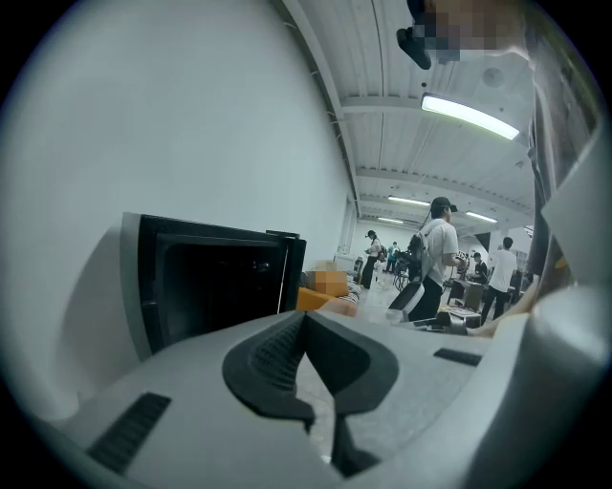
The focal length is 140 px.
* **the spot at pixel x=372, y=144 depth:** 206 centimeters
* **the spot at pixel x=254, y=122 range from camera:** 63 centimeters
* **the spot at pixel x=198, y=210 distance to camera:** 50 centimeters
